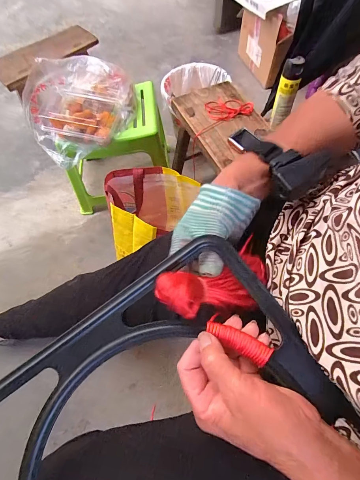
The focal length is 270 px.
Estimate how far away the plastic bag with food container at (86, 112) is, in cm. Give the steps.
Edges: (22, 107), (136, 107)
Actual span ~ 30.5 cm
Apparent span = 136 - 22 = 114 px
Depth = focal length * actual span / apparent span = 270 * 30.5 / 114 = 72.2 cm
